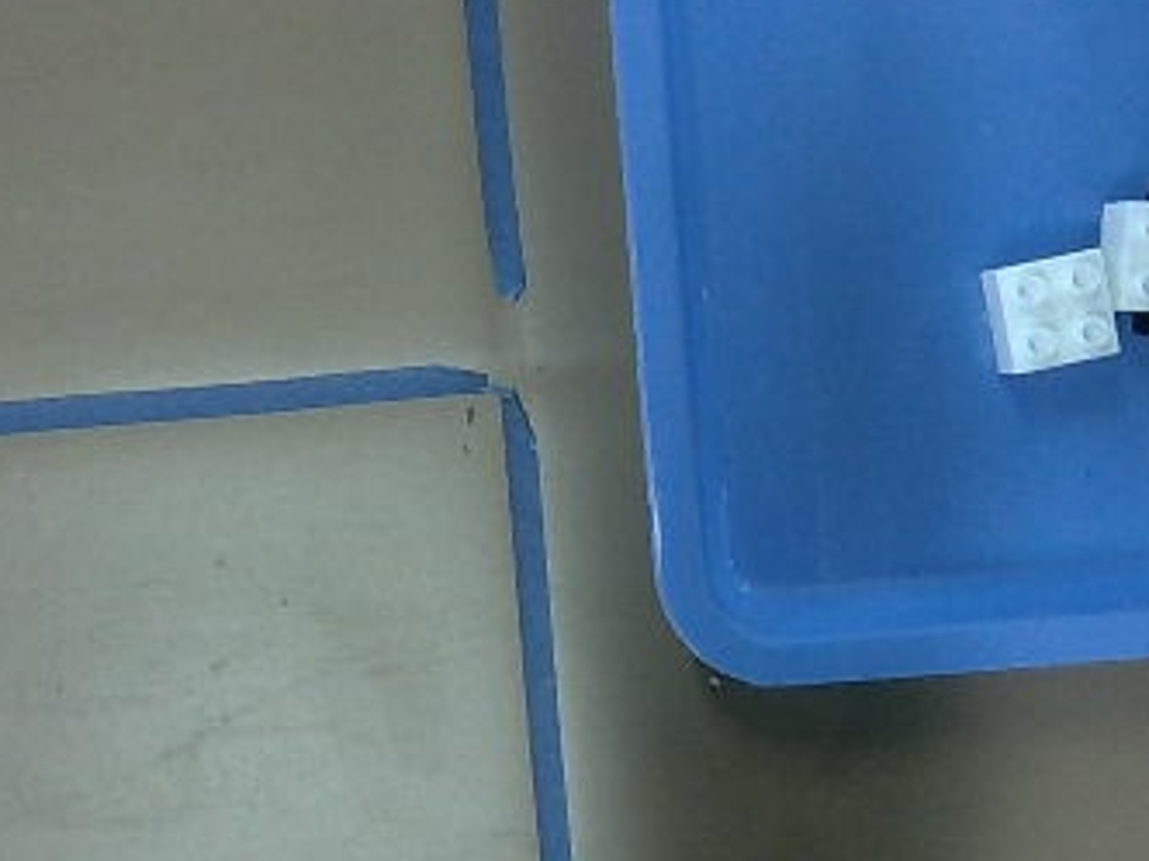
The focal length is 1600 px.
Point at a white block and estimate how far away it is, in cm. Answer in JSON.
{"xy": [1050, 306], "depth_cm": 47.6}
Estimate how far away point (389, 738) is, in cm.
50.8
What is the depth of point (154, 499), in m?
0.502
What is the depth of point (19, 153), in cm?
49.4
